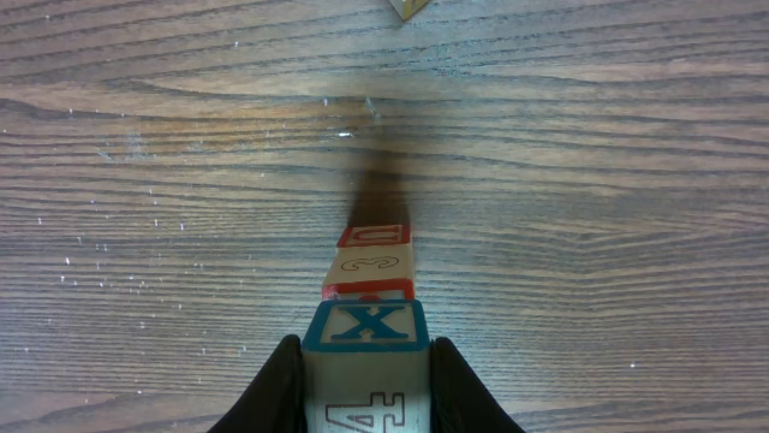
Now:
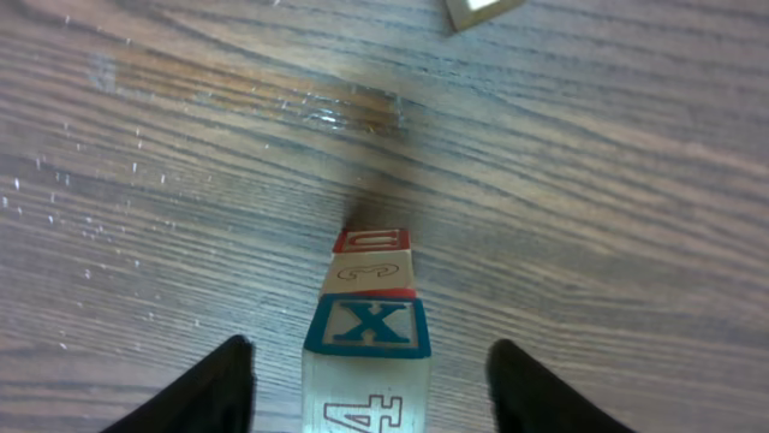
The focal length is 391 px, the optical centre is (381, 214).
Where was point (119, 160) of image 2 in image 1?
[142, 220]
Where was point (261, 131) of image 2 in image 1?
[254, 163]
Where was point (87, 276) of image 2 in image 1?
[142, 327]
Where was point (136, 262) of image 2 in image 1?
[179, 306]
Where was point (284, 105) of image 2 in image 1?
[267, 133]
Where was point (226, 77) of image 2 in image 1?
[211, 123]
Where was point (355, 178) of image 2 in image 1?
[348, 183]
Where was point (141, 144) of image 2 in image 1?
[156, 201]
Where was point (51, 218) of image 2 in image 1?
[101, 283]
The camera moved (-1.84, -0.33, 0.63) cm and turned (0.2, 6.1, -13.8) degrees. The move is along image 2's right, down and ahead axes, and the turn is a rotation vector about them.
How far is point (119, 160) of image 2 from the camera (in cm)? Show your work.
Same point in image 1: (142, 220)
Lens distortion: small
With the camera's turn undone = (142, 220) rotated by (-0.2, -6.1, 13.8) degrees = (87, 155)
Parallax in x = 87 - 119 = -32 px
Pixels from centre = 87 - 381 = -294 px
Depth = (focal length × move right - pixels from centre × move ahead) / parallax = (391 × (-1.84) - (-294) × 0.63) / (-32) = (-719.44 - (-185.22)) / (-32) = -534.22 / (-32) = 16.7 cm
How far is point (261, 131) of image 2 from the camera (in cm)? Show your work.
Same point in image 1: (254, 163)
Lens distortion: small
With the camera's turn undone = (254, 163) rotated by (-0.2, -6.1, 13.8) degrees = (223, 127)
Parallax in x = 223 - 261 = -38 px
Pixels from centre = 223 - 381 = -158 px
Depth = (focal length × move right - pixels from centre × move ahead) / parallax = (391 × (-1.84) - (-158) × 0.63) / (-38) = (-719.44 - (-99.54)) / (-38) = -619.9 / (-38) = 16.3 cm
